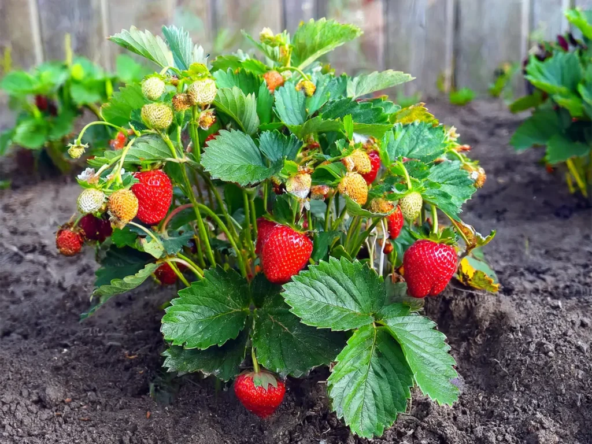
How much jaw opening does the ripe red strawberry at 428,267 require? about 0.033 m
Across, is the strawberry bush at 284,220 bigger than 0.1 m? yes
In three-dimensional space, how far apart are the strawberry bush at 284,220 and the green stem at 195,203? about 0.059 m
